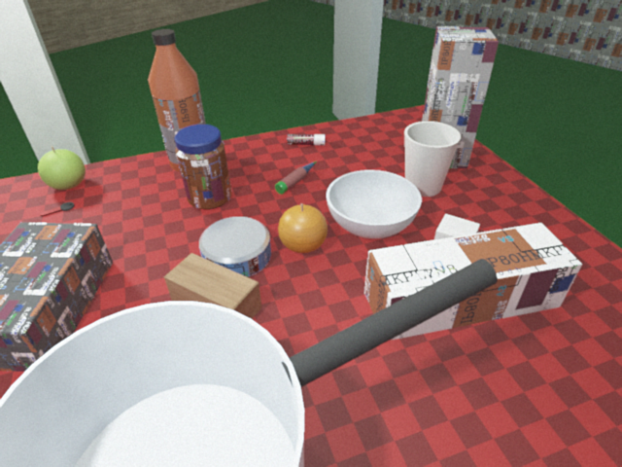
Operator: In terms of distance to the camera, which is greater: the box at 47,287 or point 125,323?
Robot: The box at 47,287
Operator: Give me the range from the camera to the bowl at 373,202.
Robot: 627 millimeters
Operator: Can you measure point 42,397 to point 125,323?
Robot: 73 millimeters
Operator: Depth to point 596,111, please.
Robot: 2348 millimeters
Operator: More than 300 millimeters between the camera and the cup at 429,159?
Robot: Yes
